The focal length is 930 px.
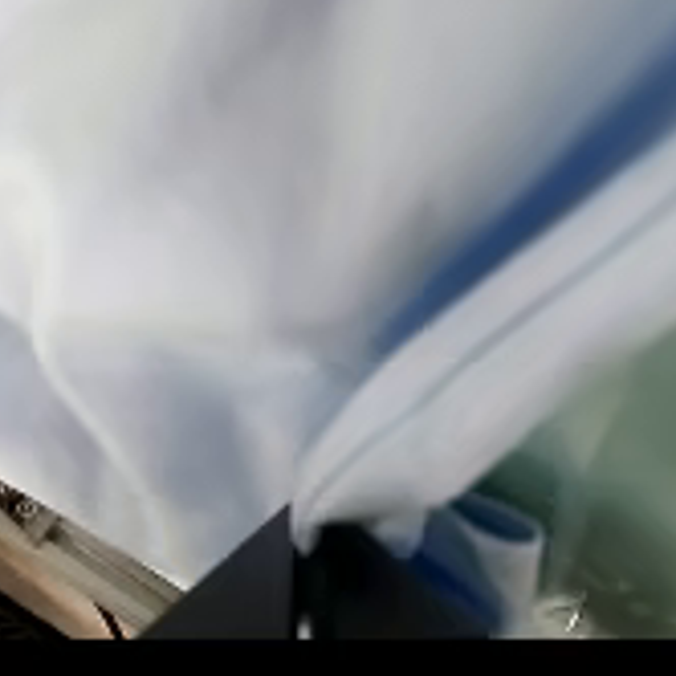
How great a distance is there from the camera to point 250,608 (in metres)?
0.14

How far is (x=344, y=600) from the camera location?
0.15 m

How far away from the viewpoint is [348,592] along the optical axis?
0.15m

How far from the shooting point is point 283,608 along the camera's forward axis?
0.466 feet
